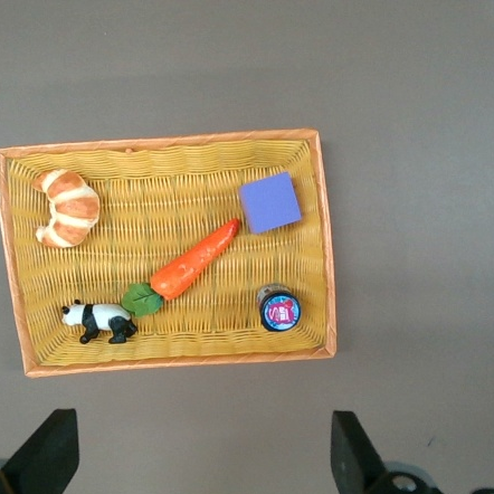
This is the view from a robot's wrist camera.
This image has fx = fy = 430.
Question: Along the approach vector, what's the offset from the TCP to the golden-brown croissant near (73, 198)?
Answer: 14.8 in

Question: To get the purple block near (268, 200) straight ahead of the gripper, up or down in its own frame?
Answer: Up

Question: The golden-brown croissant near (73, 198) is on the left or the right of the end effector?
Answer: Left

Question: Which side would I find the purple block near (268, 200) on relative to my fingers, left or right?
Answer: Right

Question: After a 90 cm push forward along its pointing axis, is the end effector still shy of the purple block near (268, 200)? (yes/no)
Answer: No

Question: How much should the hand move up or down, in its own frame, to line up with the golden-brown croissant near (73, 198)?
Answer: 4.8 in up

